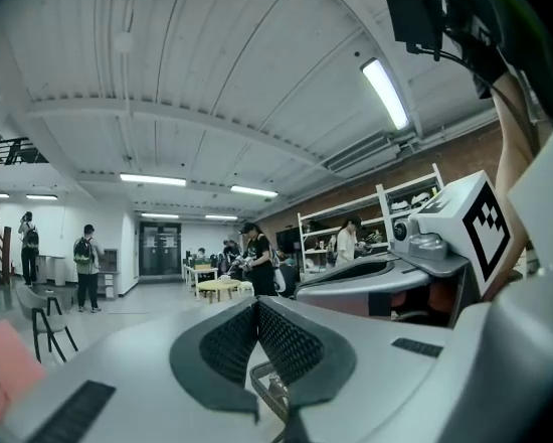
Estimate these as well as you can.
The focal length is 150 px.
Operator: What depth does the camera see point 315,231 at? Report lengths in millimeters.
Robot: 3634 mm
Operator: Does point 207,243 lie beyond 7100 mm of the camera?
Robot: no
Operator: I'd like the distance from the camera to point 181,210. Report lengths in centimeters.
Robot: 459.0 cm
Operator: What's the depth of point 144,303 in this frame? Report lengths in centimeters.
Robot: 248.5 cm
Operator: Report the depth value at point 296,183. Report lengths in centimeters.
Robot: 416.3 cm
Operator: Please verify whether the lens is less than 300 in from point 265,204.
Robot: yes
